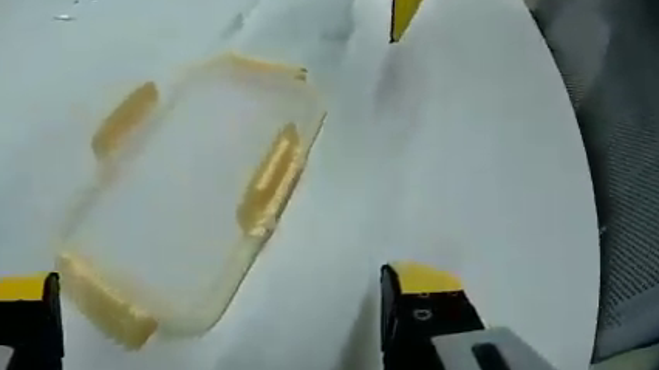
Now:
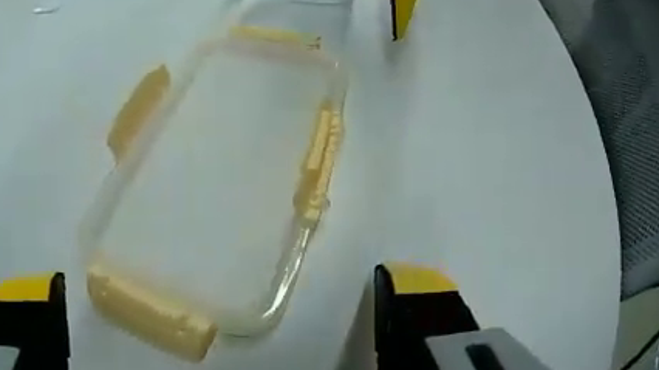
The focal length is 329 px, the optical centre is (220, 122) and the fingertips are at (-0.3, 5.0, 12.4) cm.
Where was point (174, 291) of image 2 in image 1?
[126, 285]
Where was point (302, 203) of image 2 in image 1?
[247, 221]
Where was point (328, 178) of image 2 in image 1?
[283, 202]
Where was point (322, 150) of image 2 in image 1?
[277, 174]
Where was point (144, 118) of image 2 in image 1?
[129, 130]
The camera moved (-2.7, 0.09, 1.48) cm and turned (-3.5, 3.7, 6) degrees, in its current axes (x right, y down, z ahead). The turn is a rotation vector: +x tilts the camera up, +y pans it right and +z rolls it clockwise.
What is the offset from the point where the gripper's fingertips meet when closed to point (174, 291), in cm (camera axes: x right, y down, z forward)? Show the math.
Match in image 1: (126, 285)
Lens distortion: too large to triangulate
Depth ≈ 13.6 cm
Right of the camera ≈ -2.1 cm
Down from the camera ≈ 7.8 cm
Offset = (right, down, depth) - fingertips = (-2.1, 7.8, 13.6) - (-0.3, 5.0, 12.4) = (-1.8, 2.8, 1.2) cm
Between the fingers? no
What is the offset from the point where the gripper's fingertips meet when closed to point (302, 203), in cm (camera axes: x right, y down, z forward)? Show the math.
Match in image 1: (247, 221)
Lens distortion: small
With the camera's turn undone = (247, 221) rotated by (3.5, -3.7, -6) degrees = (234, 197)
Shift in x = 234 - 302 = -68 px
Pixels from centre = 234 - 220 = 14 px
Depth = (focal length * move right - pixels from centre * move ahead) / shift = (329 * (-2.7) - 14 * 1.48) / (-68) = (-888.3 - 20.72) / (-68) = -909.02 / (-68) = 13.4 cm
Right of the camera ≈ 3.5 cm
Down from the camera ≈ 3.5 cm
Offset = (right, down, depth) - fingertips = (3.5, 3.5, 13.4) - (-0.3, 5.0, 12.4) = (3.8, -1.5, 1.0) cm
Between the fingers? maybe
